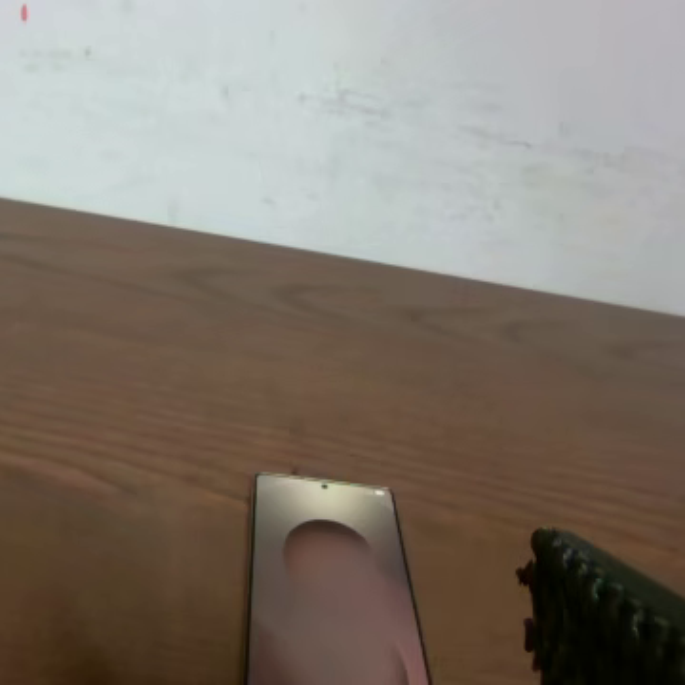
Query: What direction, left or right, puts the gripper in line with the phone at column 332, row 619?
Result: right
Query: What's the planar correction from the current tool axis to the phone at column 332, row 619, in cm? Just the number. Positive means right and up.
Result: (3.1, -16.1)
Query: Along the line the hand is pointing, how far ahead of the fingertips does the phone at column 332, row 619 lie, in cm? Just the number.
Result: 12.3
